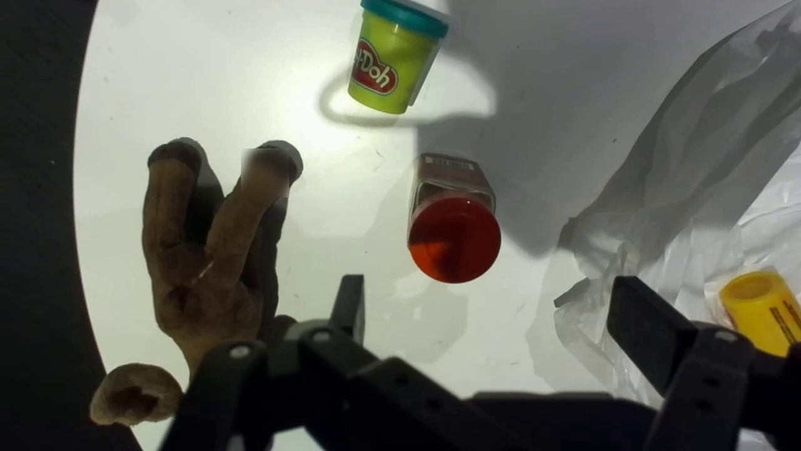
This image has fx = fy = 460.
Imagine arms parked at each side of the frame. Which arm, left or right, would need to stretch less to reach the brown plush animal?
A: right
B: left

B

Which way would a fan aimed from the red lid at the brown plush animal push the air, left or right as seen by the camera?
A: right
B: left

B

